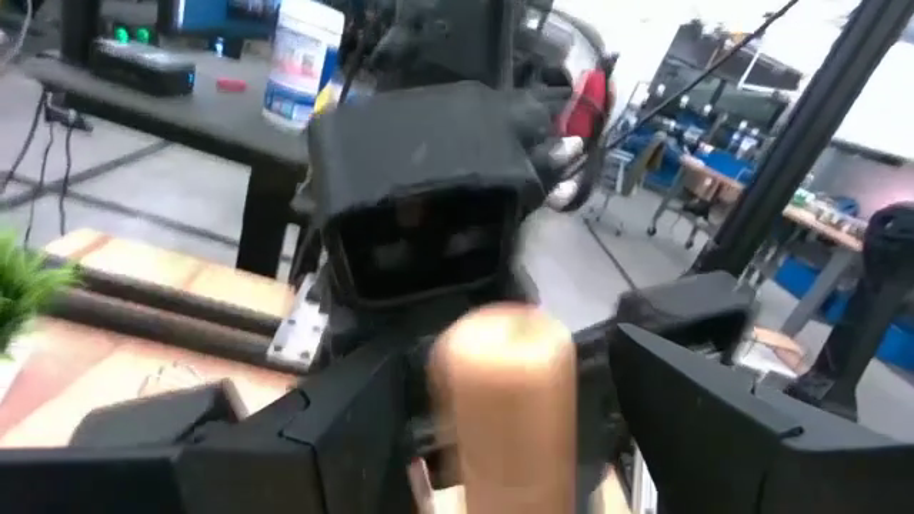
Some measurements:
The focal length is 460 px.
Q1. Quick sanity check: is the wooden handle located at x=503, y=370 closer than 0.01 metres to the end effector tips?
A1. No.

